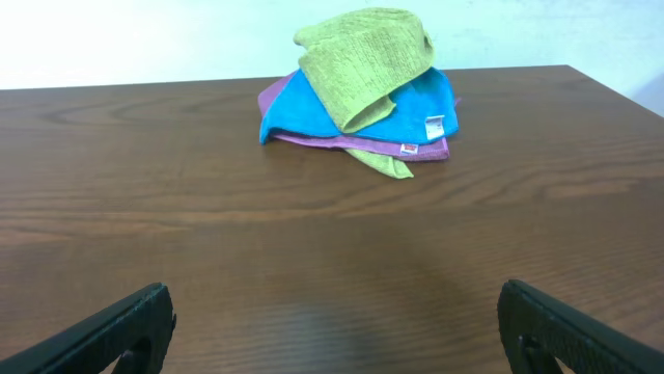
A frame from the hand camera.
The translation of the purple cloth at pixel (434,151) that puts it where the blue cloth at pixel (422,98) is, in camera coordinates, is 1 cm left, 6 cm up and 1 cm forward.
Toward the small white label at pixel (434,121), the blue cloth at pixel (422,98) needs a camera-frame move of 1 cm right, 3 cm down and 0 cm forward.
